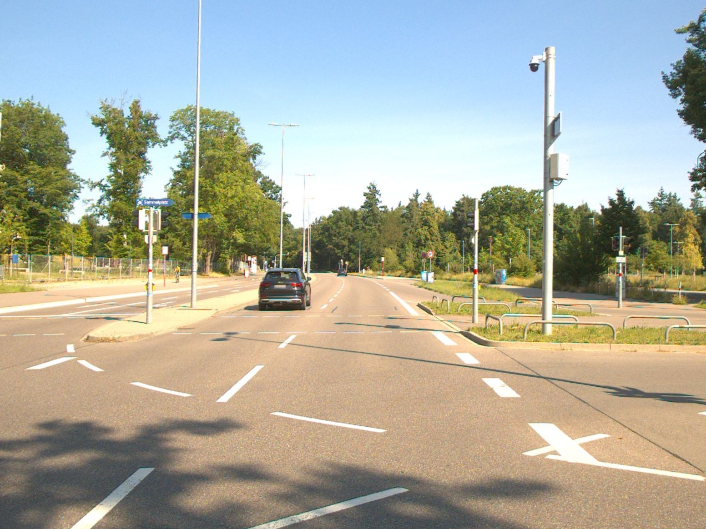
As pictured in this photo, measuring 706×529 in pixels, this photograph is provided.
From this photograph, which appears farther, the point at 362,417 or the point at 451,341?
the point at 451,341

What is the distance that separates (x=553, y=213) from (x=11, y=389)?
1121 cm

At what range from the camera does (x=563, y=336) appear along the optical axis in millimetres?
14922

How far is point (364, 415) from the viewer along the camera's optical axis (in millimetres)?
7674

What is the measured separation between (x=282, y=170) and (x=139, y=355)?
149ft

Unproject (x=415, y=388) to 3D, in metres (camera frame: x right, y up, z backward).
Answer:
(0.79, -1.50, -9.24)

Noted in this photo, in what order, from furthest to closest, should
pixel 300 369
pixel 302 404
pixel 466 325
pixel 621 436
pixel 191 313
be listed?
pixel 191 313
pixel 466 325
pixel 300 369
pixel 302 404
pixel 621 436

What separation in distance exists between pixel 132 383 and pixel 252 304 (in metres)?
22.2

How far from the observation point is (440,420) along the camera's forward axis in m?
7.37

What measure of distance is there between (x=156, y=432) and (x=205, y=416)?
746mm

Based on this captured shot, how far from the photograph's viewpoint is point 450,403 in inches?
328

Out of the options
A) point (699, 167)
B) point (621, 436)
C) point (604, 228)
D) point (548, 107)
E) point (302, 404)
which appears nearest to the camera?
point (621, 436)

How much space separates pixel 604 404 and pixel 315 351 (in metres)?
6.35

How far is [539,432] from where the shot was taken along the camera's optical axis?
22.3ft

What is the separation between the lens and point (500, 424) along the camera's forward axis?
23.5 ft

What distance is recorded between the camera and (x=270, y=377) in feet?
33.7

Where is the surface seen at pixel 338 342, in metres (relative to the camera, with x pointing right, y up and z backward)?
(-0.31, -1.55, -15.39)

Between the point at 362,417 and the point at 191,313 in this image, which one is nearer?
the point at 362,417

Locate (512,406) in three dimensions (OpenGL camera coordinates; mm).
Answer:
(1773, -1502, -8091)

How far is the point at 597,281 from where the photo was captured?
146 ft

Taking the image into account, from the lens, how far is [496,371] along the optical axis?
10.7m

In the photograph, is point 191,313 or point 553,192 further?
point 191,313

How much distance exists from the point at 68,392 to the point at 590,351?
921 cm
